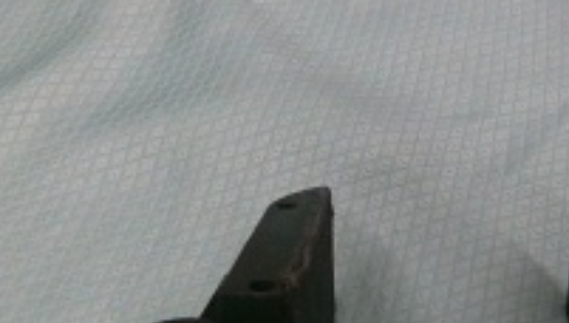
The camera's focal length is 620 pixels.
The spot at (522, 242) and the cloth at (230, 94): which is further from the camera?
cloth at (230, 94)
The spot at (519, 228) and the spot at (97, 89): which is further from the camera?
spot at (97, 89)
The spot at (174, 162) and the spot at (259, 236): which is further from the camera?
spot at (174, 162)
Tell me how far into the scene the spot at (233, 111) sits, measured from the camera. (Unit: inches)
5.4
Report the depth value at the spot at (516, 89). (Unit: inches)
5.1
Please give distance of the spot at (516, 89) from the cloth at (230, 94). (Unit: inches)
2.5
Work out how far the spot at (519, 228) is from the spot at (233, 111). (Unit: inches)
2.6
